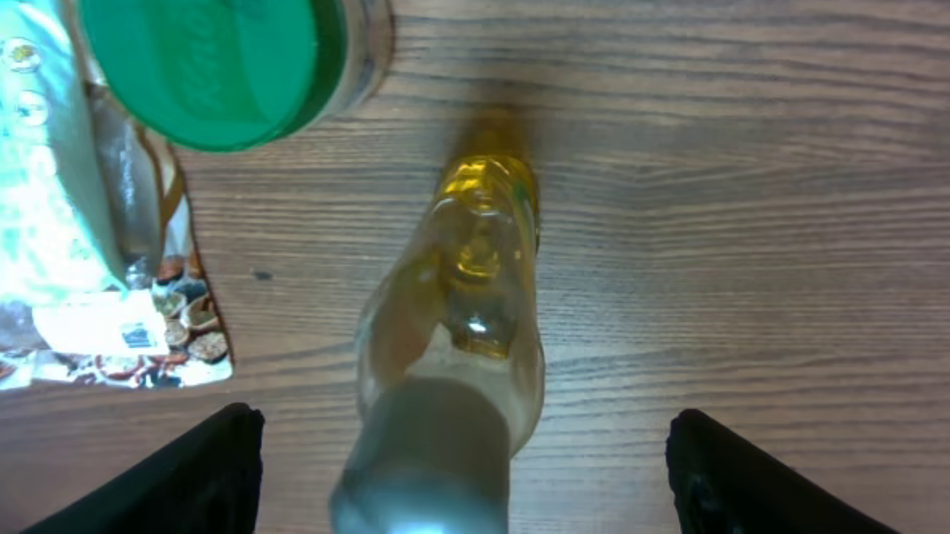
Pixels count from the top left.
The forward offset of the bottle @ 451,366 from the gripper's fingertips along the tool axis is 0.01 m.
